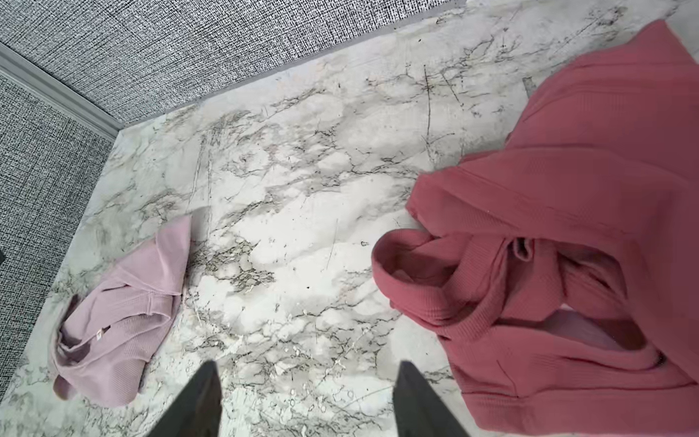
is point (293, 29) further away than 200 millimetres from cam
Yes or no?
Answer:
yes
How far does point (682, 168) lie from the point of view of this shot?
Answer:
188 millimetres, roughly.
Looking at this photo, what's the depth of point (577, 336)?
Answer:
The depth is 213 millimetres.
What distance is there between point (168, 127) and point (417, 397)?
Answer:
That's roughly 688 millimetres.
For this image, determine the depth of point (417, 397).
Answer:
Depth: 82 millimetres.
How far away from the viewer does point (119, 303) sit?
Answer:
Point (119, 303) sits about 410 millimetres away.
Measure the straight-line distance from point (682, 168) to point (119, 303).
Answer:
Straight line: 533 millimetres.
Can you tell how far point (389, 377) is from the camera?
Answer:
Somewhere near 293 millimetres.
